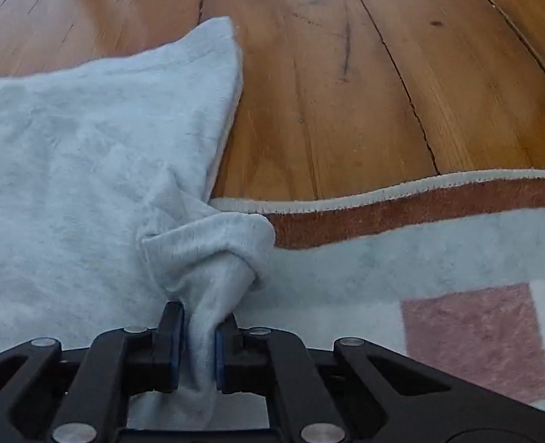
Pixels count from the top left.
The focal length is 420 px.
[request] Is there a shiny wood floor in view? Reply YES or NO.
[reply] YES
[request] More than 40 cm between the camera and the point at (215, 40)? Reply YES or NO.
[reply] NO
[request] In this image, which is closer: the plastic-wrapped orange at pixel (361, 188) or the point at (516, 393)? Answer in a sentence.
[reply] I can't answer that: there isn't a plastic-wrapped orange in the photo.
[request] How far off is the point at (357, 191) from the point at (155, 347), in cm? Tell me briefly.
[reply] Best guess: 15.7 cm.
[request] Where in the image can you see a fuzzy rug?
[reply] (458, 255)
